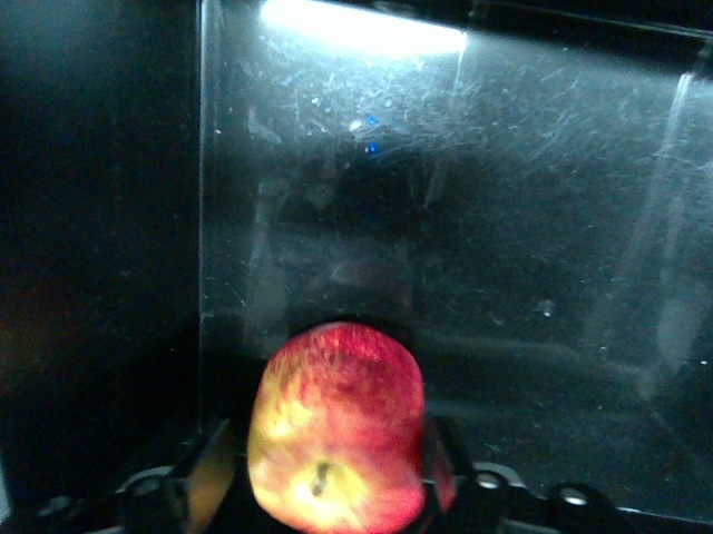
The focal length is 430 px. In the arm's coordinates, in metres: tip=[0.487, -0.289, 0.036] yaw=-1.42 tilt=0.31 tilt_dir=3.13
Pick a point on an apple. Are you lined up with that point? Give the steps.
Apple: pixel (333, 427)
Going straight down, the gripper lands at: (332, 434)
Offset right in the picture ≈ 0.005 m
Offset up in the picture ≈ 0.025 m
Picture right, in the arm's axes = (cos(yaw), sin(yaw)) = (cos(-1.42), sin(-1.42)) = (0.150, -0.989)
Picture up, in the arm's axes = (-sin(yaw), cos(yaw)) = (0.989, 0.150)
Move = offset right × picture right + offset up × picture up = 0.005 × (0.150, -0.989) + 0.025 × (0.989, 0.150) = (0.025, -0.001) m
Goal = tip + move = (0.487, -0.289) + (0.025, -0.001) = (0.512, -0.290) m
Length of the move = √(0.025² + (-0.001)²) = 0.025 m
Lined up (within 0.02 m)? 0.025 ≥ 0.02, so no
